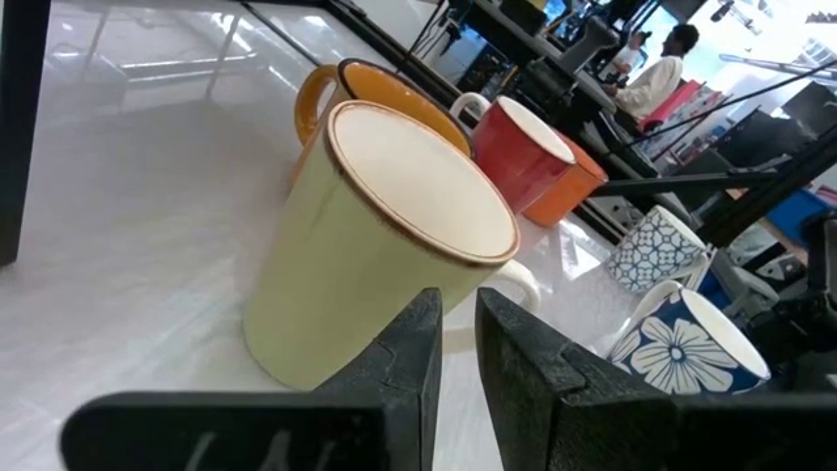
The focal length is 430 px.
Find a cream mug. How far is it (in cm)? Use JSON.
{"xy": [385, 236], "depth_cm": 14.5}
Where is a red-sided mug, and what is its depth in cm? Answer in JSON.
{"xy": [525, 156], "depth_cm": 36.0}
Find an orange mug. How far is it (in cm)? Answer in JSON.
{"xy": [364, 83], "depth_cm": 30.9}
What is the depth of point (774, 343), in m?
0.71
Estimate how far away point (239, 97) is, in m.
0.37
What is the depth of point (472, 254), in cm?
15.4
